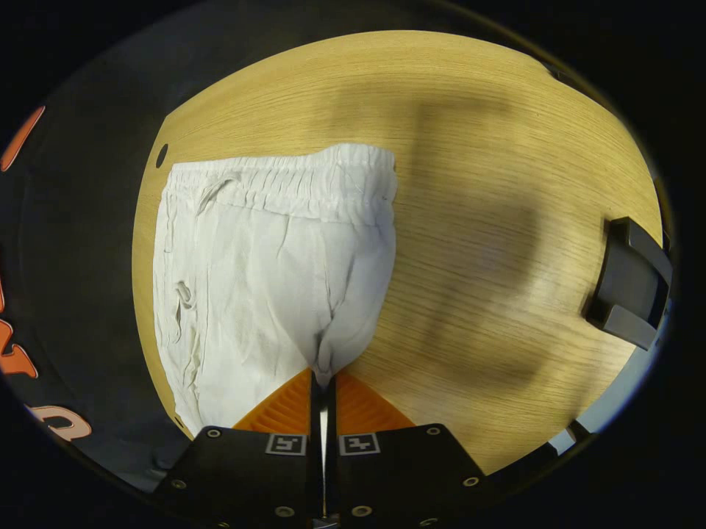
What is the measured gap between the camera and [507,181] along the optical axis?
97mm

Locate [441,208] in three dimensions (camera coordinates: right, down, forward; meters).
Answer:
(0.047, -0.033, 0.115)

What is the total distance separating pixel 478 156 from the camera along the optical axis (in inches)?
4.06

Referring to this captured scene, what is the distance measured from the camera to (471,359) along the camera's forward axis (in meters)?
0.109

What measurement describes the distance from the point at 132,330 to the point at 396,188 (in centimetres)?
71.4

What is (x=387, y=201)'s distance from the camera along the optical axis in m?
0.125

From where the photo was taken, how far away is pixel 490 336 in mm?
105

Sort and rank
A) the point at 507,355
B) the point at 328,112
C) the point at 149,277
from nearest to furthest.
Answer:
the point at 507,355
the point at 328,112
the point at 149,277

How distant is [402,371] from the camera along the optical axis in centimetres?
12.7

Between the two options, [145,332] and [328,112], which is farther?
[145,332]

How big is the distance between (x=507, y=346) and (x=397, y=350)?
0.065 m

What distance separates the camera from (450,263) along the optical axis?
4.52 inches

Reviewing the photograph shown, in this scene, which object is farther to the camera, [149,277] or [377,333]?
[149,277]

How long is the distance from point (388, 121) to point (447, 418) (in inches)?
8.58

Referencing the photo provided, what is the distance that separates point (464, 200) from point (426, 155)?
3.6cm

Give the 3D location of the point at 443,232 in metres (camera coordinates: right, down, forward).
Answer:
(0.047, -0.019, 0.116)

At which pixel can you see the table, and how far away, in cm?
[494, 184], 10.1 cm

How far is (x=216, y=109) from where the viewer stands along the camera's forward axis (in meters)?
0.229
